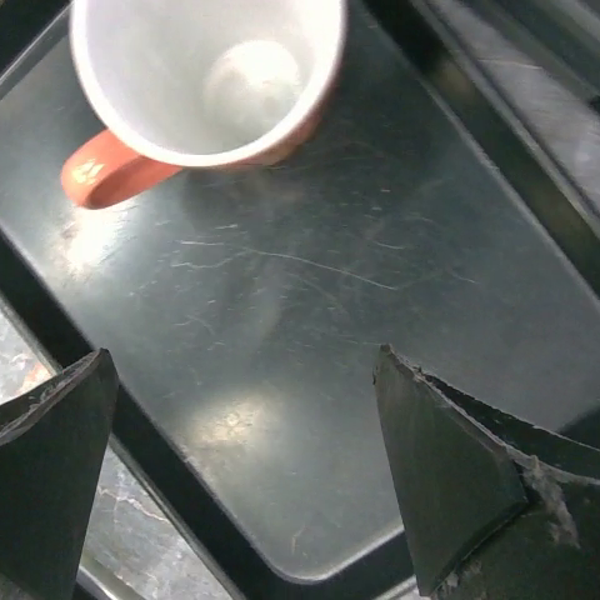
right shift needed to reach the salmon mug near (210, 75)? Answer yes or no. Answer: no
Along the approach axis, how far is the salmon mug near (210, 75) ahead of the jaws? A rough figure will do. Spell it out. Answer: one hundred sixty-eight millimetres
